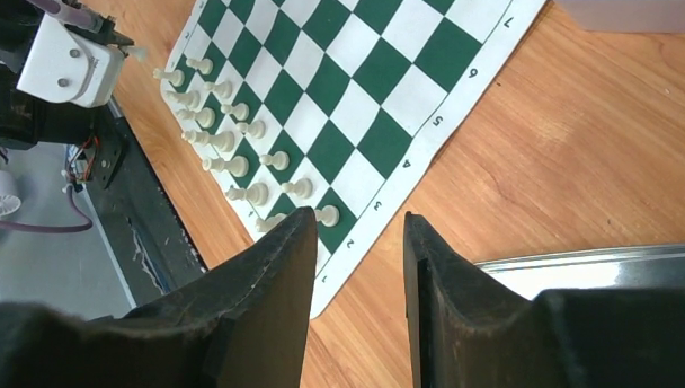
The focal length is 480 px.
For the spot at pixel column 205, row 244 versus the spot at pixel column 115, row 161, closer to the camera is the spot at pixel column 205, row 244.
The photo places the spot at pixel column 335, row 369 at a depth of 365 millimetres.
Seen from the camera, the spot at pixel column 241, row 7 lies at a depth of 453 millimetres.
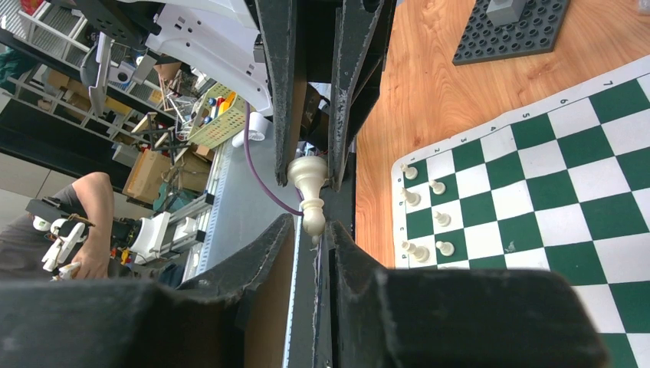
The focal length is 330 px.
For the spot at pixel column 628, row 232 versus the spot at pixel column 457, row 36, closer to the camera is the spot at pixel column 628, row 232.
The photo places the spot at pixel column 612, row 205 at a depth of 286 millimetres.
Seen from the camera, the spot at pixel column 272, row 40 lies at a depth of 139 millimetres.
